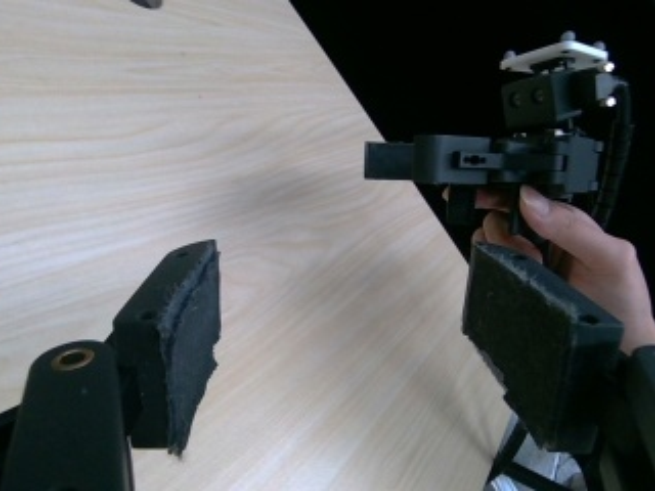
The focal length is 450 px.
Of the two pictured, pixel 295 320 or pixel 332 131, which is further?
pixel 332 131

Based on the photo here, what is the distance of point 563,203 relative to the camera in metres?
0.268

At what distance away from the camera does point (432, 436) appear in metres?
0.357

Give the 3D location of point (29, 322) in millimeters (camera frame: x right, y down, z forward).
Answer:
(-141, 36, 202)

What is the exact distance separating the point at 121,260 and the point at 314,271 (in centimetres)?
15.2

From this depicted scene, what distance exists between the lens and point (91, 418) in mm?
52

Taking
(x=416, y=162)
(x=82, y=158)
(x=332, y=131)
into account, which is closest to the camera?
(x=416, y=162)

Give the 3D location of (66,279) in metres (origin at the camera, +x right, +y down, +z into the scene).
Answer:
(-0.135, 0.018, 0.223)

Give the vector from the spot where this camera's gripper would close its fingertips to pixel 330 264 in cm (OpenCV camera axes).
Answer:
(-0.2, 0.9, 26.0)

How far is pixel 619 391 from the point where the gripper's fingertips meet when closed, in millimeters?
62

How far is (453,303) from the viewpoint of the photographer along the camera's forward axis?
0.481m

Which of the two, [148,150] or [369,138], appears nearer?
[148,150]

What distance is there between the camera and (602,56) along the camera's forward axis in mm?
272

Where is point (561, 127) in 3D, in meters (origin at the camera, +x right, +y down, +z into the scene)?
(0.143, -0.072, 0.277)

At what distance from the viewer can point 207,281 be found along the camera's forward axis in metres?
0.089

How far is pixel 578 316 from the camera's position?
7.0cm

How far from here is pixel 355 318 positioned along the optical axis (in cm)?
36.2

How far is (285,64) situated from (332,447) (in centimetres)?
39.2

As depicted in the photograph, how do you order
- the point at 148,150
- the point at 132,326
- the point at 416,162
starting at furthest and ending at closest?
the point at 148,150 → the point at 416,162 → the point at 132,326

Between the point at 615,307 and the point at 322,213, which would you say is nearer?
the point at 615,307

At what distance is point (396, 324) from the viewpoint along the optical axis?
15.58 inches

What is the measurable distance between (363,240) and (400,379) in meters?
0.132

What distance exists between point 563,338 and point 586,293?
23.8 cm

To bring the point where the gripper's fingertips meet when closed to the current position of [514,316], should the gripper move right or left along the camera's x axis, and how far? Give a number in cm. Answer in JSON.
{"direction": "right", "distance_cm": 3.1}

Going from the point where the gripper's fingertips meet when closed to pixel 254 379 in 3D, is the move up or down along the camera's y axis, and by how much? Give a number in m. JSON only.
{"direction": "down", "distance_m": 0.075}

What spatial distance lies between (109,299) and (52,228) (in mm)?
49
